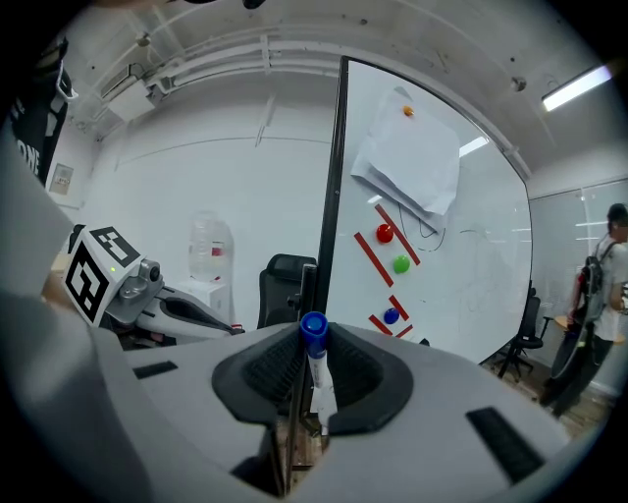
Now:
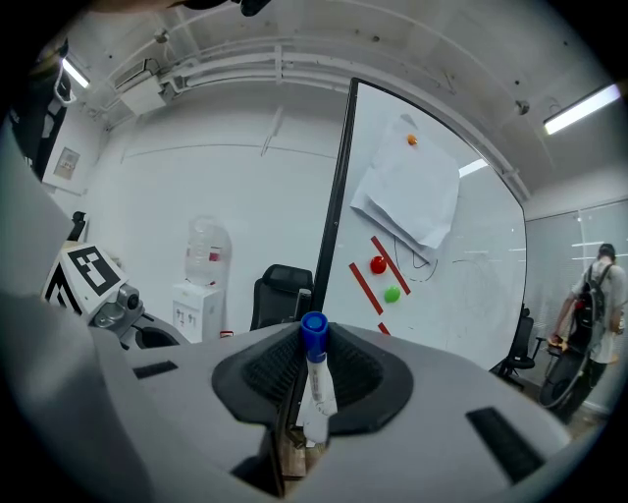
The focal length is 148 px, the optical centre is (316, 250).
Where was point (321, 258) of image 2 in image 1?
[324, 229]
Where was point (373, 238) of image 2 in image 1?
[377, 206]
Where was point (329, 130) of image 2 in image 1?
[322, 115]
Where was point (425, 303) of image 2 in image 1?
[435, 274]
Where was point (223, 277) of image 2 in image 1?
[227, 271]
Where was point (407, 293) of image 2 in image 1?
[417, 263]
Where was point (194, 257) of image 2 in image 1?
[197, 254]
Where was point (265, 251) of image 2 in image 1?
[267, 240]
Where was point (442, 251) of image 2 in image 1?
[448, 221]
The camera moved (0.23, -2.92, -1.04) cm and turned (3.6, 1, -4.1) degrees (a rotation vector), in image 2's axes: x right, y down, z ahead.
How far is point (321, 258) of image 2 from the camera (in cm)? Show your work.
Match in image 1: (324, 229)
Lens distortion: small
With the camera's turn undone = (324, 229) rotated by (-3.6, -1, 4.1) degrees = (323, 239)
Parallax in y = 239 - 258 = -19 px
Pixels from centre = 239 - 250 = -11 px
Depth = (focal length * move down - pixels from centre * move ahead) / parallax = (148 * (-2.92) - (-11) * (-1.04)) / (-19) = (-432.16 - 11.44) / (-19) = -443.6 / (-19) = 23.3 cm
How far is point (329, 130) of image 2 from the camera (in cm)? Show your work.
Match in image 1: (322, 115)
Lens distortion: too large to triangulate
Depth: about 128.7 cm
